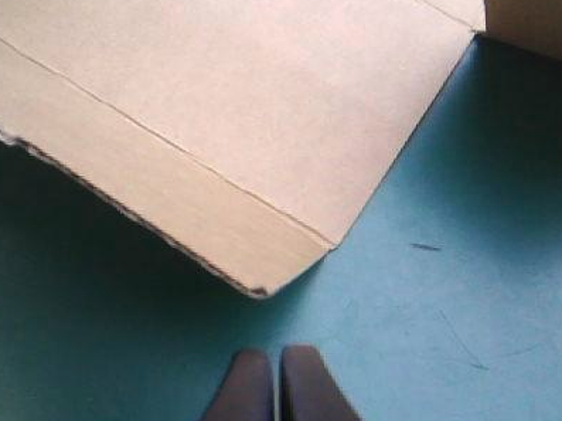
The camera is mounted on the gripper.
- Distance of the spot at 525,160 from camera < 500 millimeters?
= yes
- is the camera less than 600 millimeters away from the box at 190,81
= yes
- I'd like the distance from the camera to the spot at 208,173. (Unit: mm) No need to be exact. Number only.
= 243
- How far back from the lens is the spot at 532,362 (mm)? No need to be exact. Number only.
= 229
